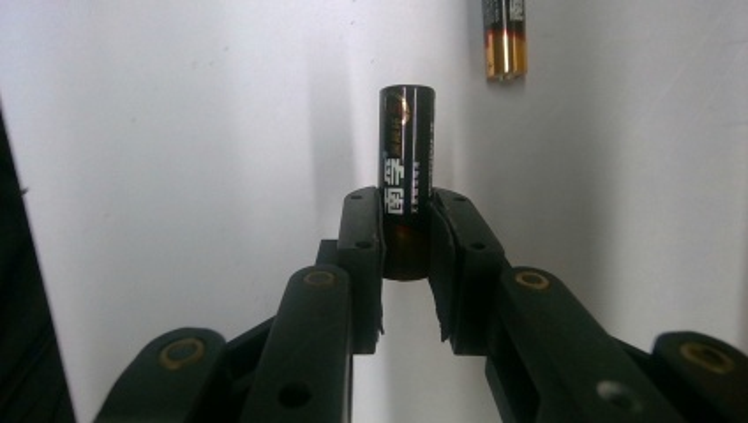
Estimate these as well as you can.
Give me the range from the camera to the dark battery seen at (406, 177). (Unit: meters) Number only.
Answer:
0.09
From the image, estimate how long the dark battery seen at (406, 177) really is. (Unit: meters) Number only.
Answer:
0.05
